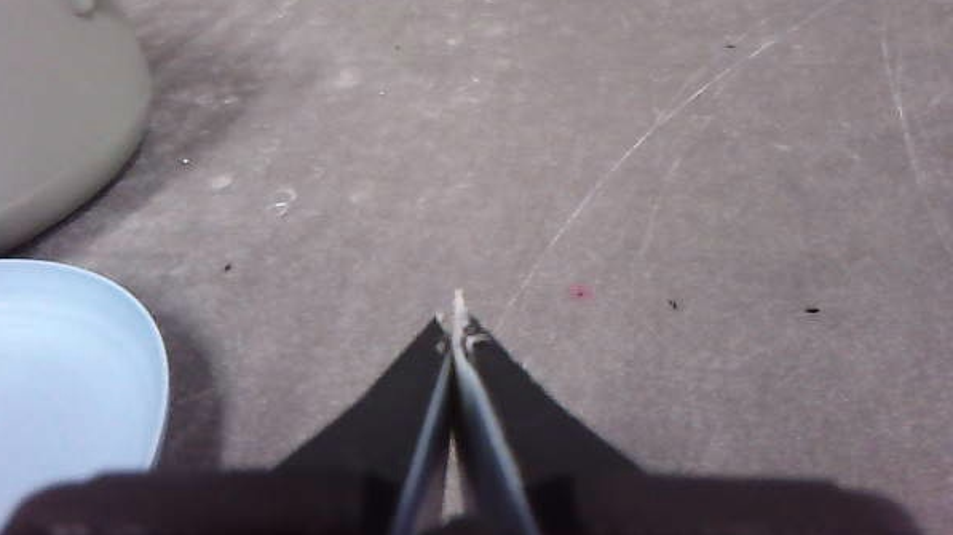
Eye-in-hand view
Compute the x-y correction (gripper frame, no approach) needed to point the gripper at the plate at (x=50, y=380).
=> Approximately 15.2 centimeters to the left and 9.1 centimeters down.
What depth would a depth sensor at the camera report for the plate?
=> Maybe 27.2 centimeters.
